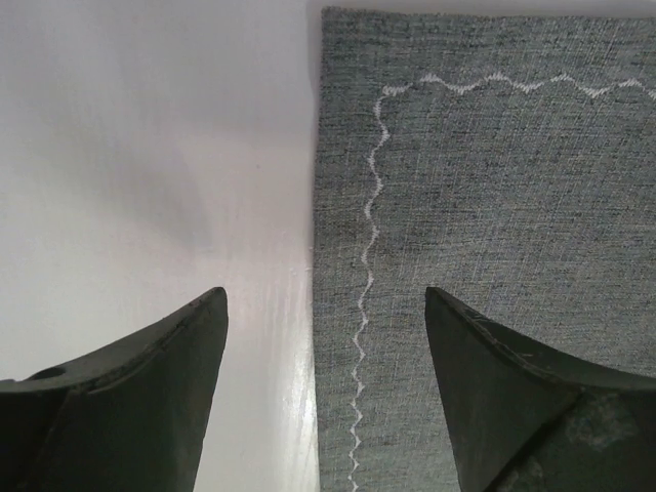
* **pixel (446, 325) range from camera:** 12.0 centimeters.
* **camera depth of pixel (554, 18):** 11.9 centimeters.
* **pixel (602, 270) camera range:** 16.9 centimeters.
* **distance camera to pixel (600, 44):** 12.3 centimeters.
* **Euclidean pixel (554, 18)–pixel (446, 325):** 9.8 centimeters.
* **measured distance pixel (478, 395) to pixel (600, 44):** 11.4 centimeters.
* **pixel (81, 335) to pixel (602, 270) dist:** 23.1 centimeters.
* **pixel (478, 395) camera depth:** 9.4 centimeters.
